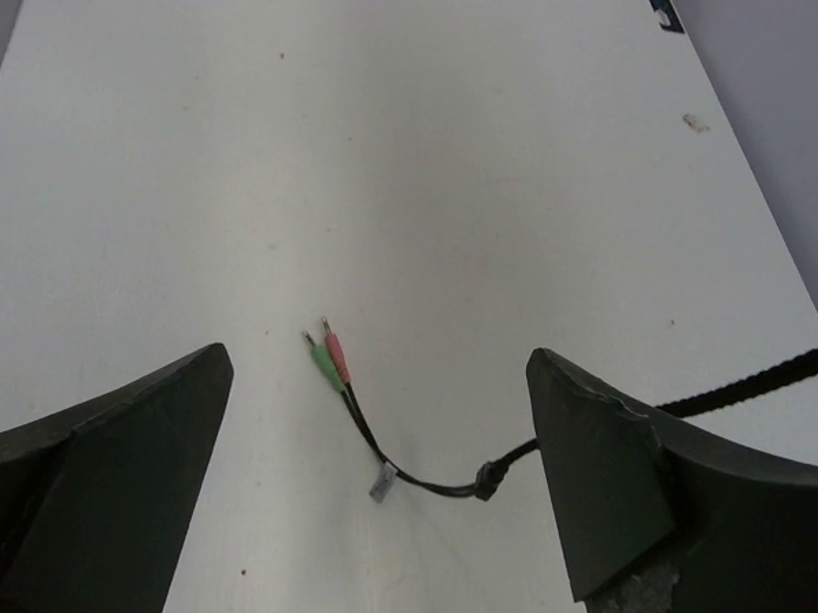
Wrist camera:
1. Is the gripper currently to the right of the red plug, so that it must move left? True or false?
true
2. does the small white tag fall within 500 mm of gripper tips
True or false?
true
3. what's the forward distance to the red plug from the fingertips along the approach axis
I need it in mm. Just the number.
125
